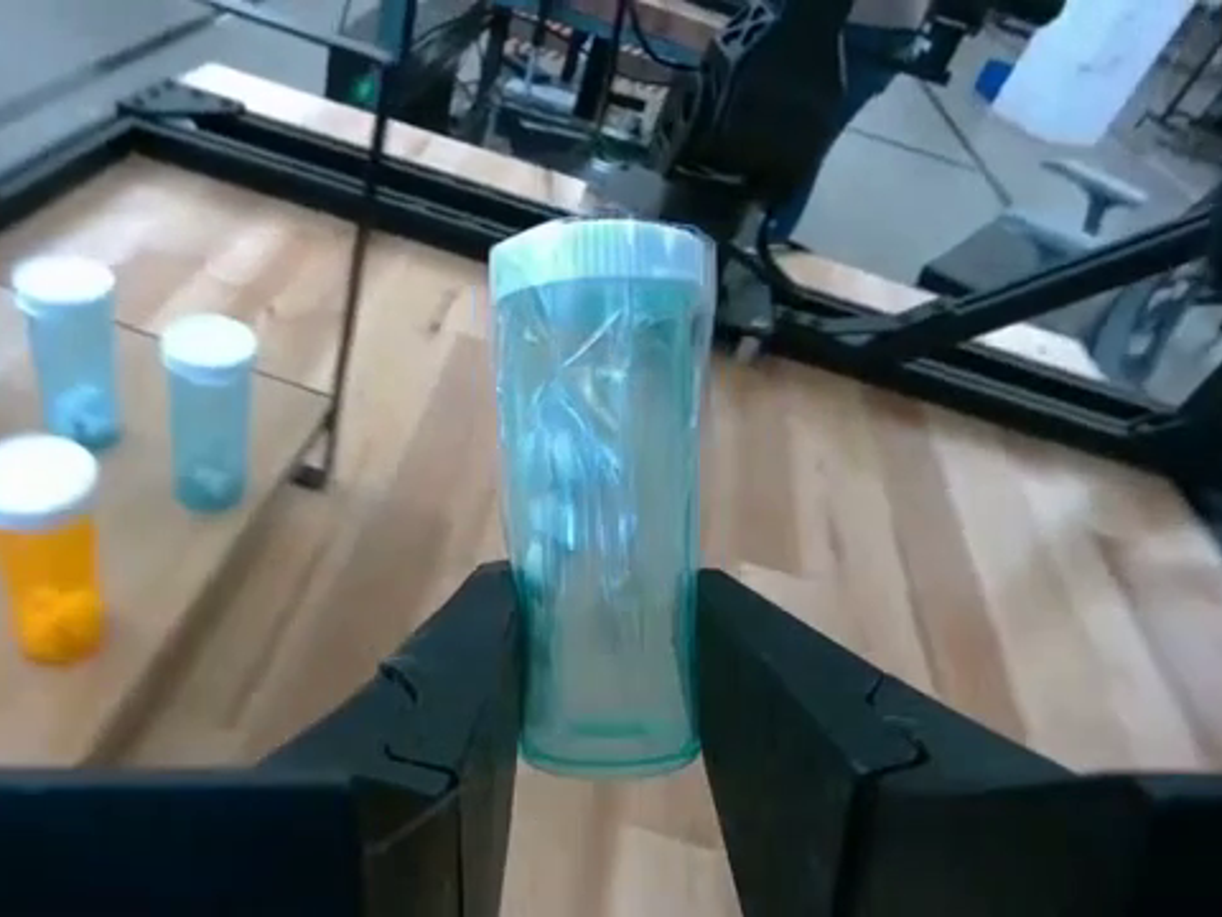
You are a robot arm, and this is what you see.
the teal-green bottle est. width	24 mm
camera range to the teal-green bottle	96 mm
